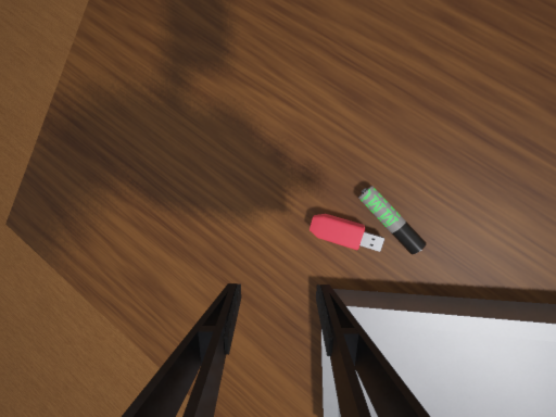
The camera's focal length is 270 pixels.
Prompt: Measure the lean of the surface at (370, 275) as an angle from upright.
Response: 90°

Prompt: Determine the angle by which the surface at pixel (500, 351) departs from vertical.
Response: 90°

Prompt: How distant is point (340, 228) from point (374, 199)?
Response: 25 millimeters

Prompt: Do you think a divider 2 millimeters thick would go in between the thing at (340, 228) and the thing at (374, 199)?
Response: yes

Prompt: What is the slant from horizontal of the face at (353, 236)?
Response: 0°

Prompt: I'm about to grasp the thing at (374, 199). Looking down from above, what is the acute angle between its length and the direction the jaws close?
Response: 46°

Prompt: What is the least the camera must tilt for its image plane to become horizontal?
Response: 17°

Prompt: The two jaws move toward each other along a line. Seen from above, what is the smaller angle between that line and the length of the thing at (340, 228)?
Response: 14°

